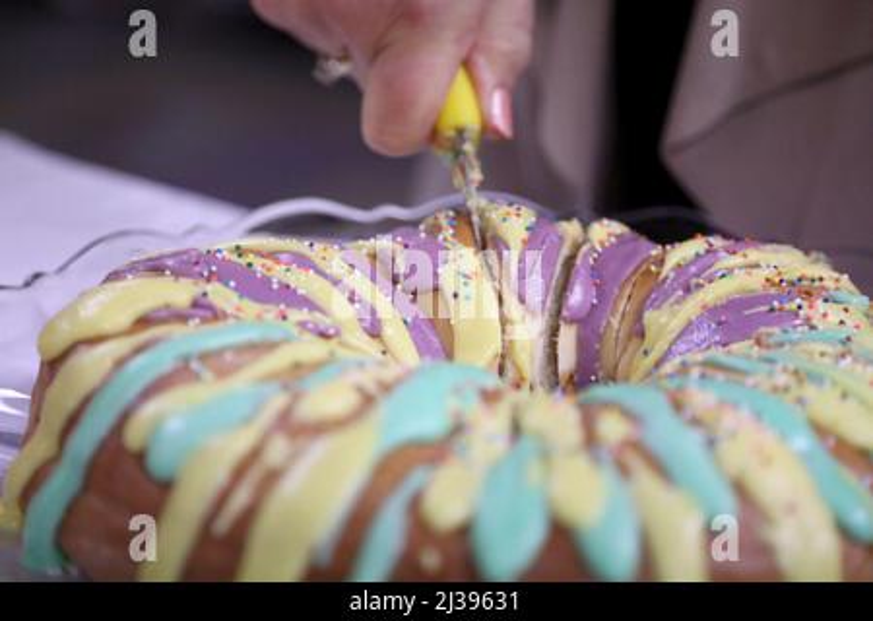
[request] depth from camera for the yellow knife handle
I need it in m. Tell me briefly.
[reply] In this image, the depth of the yellow knife handle is roughly 0.729 m.
